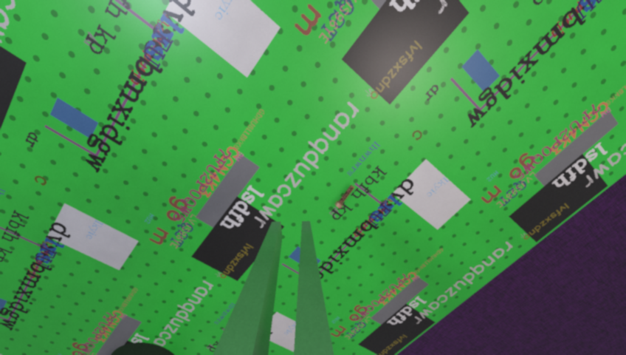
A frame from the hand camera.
**Question:** Suppose you drive the end effector forward by 24 cm. Would you still come up short of the bolt at (344, 197)?
A: Yes B: No
**Answer:** B

**Question:** whats the distance to the surface at (287, 126) from the gripper fingers
A: 18 cm B: 12 cm
**Answer:** B

**Question:** Fingertips to the surface at (570, 10), what's the distance?
A: 29 cm B: 16 cm
**Answer:** A

**Question:** the depth at the surface at (107, 188)?
A: 42 cm B: 23 cm
**Answer:** B

